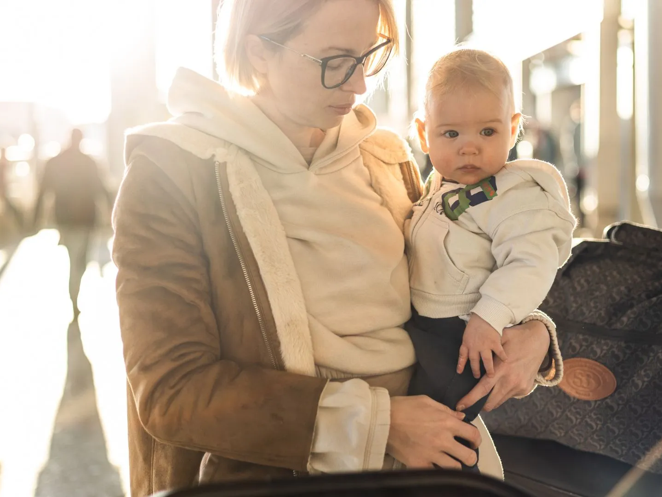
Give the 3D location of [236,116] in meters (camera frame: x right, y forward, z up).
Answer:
(-0.15, 1.26, 0.21)

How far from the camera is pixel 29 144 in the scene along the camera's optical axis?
17377 mm

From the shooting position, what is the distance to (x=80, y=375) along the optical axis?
4.89 metres

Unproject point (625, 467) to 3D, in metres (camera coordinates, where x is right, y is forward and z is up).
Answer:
(0.76, 2.04, -0.56)

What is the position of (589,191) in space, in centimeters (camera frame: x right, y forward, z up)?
(424, 1300, 93)

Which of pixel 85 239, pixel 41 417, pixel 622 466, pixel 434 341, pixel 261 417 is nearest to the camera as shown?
pixel 261 417

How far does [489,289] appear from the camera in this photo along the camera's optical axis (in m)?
1.29

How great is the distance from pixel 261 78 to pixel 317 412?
1.85 feet

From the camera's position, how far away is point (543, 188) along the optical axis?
137 cm

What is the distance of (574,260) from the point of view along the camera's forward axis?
6.99 feet

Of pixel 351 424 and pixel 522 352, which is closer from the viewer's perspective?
pixel 351 424

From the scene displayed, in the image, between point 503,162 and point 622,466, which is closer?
point 503,162

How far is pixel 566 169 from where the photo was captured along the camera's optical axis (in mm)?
14959

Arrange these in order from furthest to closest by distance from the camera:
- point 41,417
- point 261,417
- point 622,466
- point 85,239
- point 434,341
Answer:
point 85,239 → point 41,417 → point 622,466 → point 434,341 → point 261,417

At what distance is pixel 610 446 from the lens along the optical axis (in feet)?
6.70

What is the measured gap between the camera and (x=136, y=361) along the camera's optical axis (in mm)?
1107

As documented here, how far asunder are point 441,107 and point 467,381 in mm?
483

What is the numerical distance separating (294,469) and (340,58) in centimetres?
63

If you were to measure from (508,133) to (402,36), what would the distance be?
0.26 m

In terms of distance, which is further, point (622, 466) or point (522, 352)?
point (622, 466)

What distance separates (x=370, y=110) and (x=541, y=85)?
22779 mm

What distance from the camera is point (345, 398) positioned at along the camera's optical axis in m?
1.11

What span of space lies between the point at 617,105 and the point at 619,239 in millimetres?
4580
